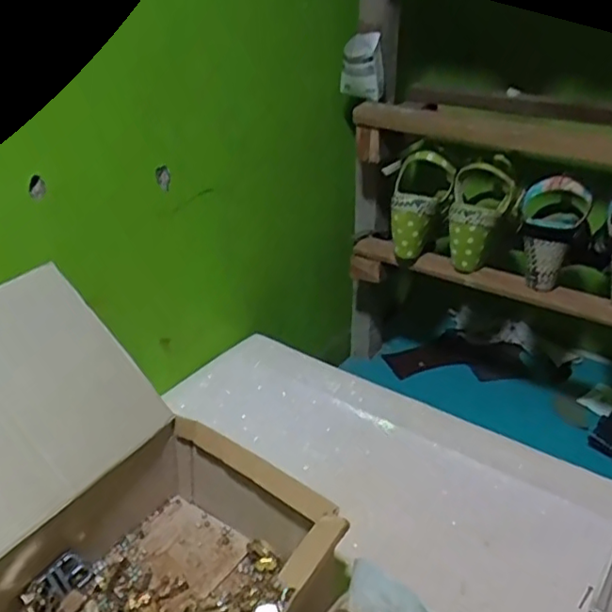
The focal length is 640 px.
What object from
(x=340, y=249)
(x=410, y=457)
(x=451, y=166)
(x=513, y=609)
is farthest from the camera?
(x=340, y=249)

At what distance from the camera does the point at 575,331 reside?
3.501 feet

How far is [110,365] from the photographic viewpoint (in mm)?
582

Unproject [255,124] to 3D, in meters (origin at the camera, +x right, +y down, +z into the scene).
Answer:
(-0.066, -0.239, 0.842)

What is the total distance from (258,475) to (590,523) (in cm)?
33.7

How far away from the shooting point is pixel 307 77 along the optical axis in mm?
866

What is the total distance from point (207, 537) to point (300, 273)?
48.7cm

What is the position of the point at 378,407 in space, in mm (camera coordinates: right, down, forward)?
(84, 119, 749)

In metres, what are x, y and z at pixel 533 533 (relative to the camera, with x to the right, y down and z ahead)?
(0.232, 0.232, 0.651)

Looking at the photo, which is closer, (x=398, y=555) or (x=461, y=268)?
(x=398, y=555)

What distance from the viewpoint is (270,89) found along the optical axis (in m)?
0.845

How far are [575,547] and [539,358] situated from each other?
1.566ft

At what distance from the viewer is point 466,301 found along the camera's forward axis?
1.162 meters

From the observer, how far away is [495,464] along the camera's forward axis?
26.56 inches

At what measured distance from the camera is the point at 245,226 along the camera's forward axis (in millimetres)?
910

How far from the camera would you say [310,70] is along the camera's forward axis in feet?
2.824

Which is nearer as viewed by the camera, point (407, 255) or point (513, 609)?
point (513, 609)

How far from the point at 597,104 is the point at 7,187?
79.5 centimetres

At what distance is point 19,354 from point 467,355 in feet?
2.523

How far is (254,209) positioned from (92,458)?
473 millimetres

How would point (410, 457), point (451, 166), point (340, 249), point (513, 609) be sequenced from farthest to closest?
point (340, 249) → point (451, 166) → point (410, 457) → point (513, 609)

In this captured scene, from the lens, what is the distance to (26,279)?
1.836ft

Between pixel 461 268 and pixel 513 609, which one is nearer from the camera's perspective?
pixel 513 609
